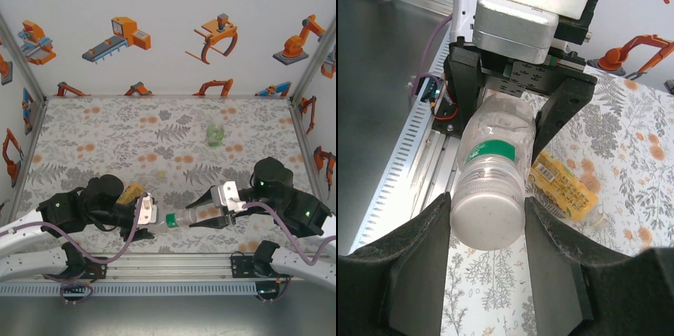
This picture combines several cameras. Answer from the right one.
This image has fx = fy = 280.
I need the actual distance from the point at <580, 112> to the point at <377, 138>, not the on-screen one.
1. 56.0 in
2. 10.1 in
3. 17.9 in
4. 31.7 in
3
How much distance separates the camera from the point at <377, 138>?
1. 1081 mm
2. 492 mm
2
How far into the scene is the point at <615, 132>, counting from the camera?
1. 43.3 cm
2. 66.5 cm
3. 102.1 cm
2
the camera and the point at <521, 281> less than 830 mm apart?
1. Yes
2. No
1
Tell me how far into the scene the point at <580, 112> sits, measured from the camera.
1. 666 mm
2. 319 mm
1
